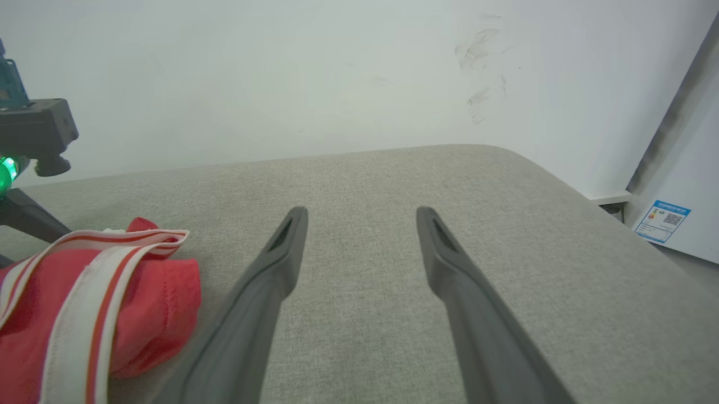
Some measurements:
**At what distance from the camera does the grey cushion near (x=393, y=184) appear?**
31.4 cm.

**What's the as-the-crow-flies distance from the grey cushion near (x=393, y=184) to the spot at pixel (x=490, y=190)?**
Estimated: 10.9 cm.

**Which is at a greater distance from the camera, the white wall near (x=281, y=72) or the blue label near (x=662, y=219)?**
The farther one is the blue label.

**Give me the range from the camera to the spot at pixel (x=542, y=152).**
Estimated at 66.4 cm.

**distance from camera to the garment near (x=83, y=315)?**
I'd say 11.8 cm.

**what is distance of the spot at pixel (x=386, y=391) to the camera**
Close to 14.6 cm.

